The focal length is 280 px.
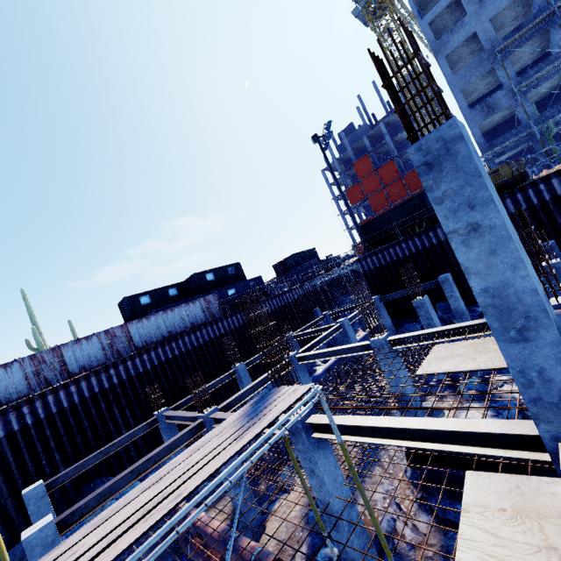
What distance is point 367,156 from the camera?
191 feet

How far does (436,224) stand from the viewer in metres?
19.2

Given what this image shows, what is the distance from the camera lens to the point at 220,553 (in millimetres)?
8961

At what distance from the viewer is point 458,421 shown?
456cm

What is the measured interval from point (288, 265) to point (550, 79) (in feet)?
115

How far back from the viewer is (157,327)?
2181cm

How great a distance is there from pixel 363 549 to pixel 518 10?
147 feet

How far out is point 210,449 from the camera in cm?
412

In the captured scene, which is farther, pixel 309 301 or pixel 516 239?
pixel 309 301

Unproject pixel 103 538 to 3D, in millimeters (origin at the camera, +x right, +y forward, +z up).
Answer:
(-1927, 3061, -2817)

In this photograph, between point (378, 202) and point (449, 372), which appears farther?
point (378, 202)

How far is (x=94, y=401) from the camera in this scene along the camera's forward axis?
1602cm

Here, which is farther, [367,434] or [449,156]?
[367,434]

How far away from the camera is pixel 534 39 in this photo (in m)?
26.1

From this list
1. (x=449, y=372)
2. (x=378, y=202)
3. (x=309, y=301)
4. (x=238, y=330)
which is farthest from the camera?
(x=378, y=202)

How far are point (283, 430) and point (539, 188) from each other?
19.7m

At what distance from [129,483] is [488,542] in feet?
30.7

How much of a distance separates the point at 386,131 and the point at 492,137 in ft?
85.2

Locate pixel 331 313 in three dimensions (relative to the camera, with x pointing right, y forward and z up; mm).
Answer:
(4427, 24219, -2838)

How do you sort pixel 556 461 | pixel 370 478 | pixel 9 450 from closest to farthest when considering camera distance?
pixel 556 461 → pixel 370 478 → pixel 9 450

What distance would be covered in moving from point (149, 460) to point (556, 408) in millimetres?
10168

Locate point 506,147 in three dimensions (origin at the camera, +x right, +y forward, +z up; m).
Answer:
(22.10, 27.47, 13.00)

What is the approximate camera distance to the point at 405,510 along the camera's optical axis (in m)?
8.24
